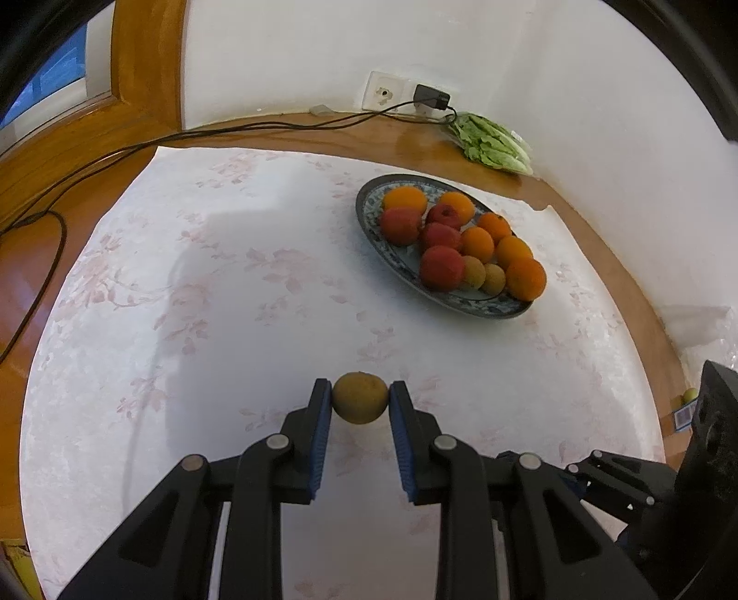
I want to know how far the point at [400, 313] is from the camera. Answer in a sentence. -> The point at [400, 313] appears at a camera distance of 18.4 cm.
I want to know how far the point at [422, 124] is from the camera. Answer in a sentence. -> The point at [422, 124] appears at a camera distance of 49.6 cm.
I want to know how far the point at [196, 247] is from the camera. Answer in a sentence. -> The point at [196, 247] appears at a camera distance of 17.3 cm.
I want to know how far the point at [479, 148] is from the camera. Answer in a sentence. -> The point at [479, 148] appears at a camera distance of 43.5 cm.
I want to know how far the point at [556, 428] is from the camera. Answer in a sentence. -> The point at [556, 428] appears at a camera distance of 16.3 cm.
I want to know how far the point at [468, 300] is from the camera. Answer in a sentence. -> The point at [468, 300] appears at a camera distance of 20.1 cm.
